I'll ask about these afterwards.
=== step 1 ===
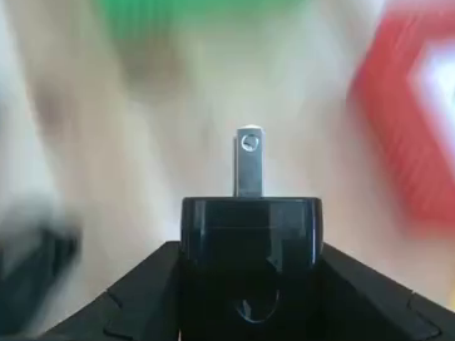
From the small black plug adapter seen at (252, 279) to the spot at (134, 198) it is 105 mm.
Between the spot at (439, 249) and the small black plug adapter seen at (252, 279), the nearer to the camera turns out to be the small black plug adapter seen at (252, 279).
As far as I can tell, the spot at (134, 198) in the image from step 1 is 183 mm from the camera.
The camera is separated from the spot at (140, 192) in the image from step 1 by 184 mm.
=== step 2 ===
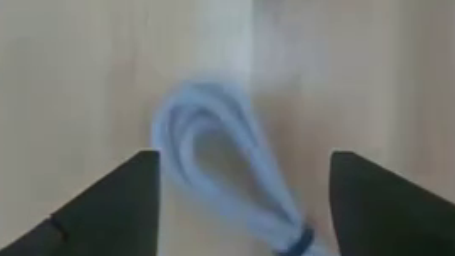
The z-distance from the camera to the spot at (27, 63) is 157 mm.
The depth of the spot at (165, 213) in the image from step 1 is 184 mm.
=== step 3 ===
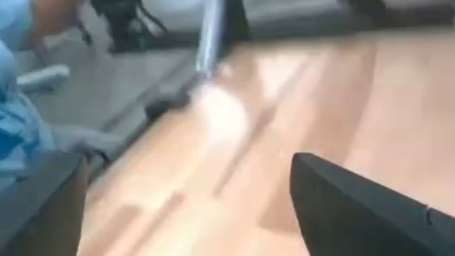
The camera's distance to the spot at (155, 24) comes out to 852 mm.
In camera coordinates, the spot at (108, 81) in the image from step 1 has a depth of 198 mm.
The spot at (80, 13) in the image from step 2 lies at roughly 158 mm from the camera.
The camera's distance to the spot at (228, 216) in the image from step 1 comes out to 93 mm.
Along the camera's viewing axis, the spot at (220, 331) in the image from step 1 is 88 mm out.
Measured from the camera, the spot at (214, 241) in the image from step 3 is 350 mm away.
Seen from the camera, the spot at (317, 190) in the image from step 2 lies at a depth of 178 mm.
